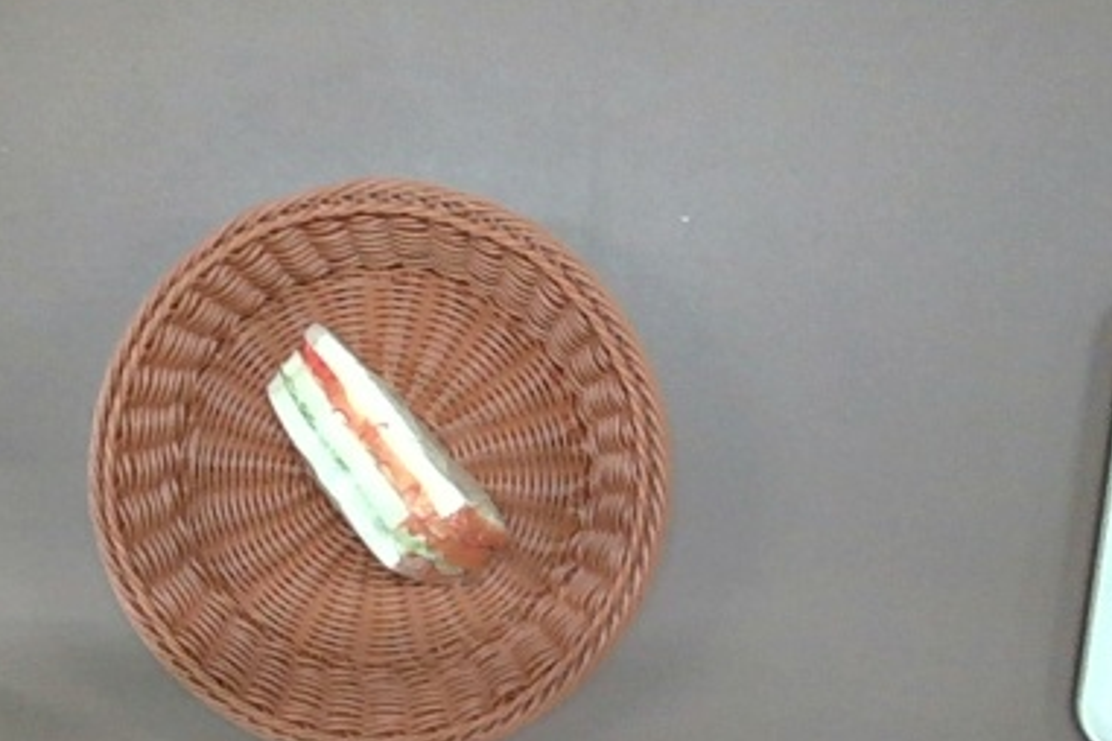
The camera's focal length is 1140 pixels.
Side to side, the width of the round reddish-brown wicker basket at pixel (x=188, y=608) is about 291 mm.
As far as I can tell, the round reddish-brown wicker basket at pixel (x=188, y=608) is 603 mm from the camera.
The sandwich at pixel (x=386, y=456) has a depth from the camera of 520 mm.
